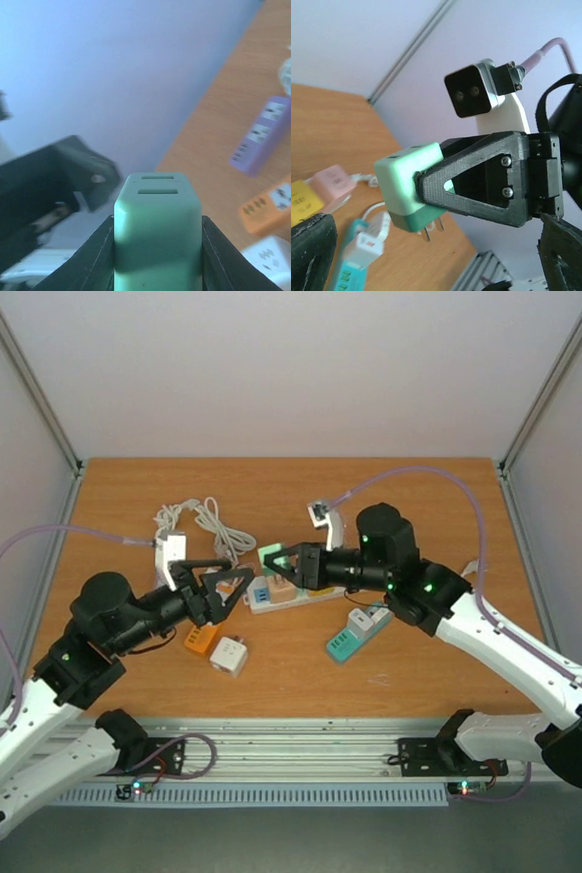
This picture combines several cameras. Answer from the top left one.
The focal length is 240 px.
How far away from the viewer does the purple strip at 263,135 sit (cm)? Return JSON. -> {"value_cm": 42.3}
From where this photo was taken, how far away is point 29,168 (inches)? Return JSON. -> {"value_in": 7.6}
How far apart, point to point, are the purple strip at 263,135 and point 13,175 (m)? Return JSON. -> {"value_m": 0.398}
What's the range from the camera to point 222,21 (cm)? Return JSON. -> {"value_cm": 67.6}
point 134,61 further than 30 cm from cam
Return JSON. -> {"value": true}
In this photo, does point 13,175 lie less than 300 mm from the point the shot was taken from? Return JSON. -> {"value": true}
